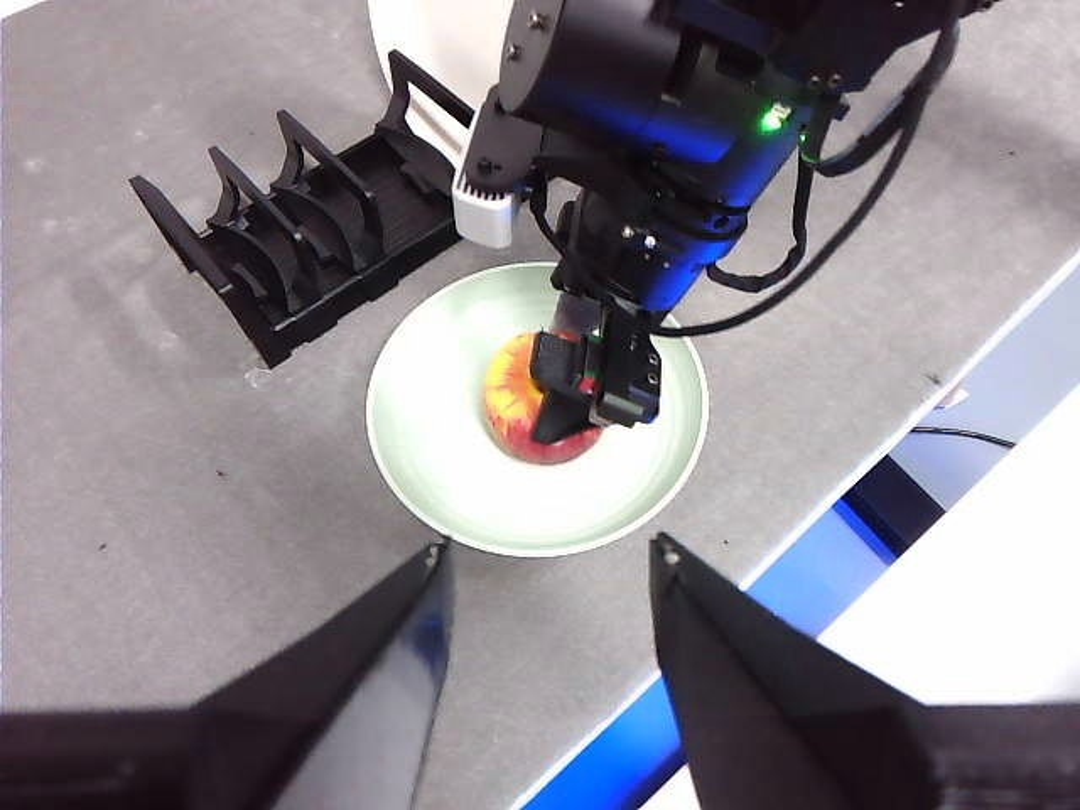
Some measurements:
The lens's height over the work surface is 417 millimetres.
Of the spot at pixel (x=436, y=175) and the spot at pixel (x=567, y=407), the spot at pixel (x=436, y=175) is lower.
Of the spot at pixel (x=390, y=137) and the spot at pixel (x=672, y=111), the spot at pixel (x=390, y=137) is lower.
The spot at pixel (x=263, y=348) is 17 millimetres above the work surface.
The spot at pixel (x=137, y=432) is 0 millimetres above the work surface.
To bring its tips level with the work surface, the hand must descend 295 millimetres.
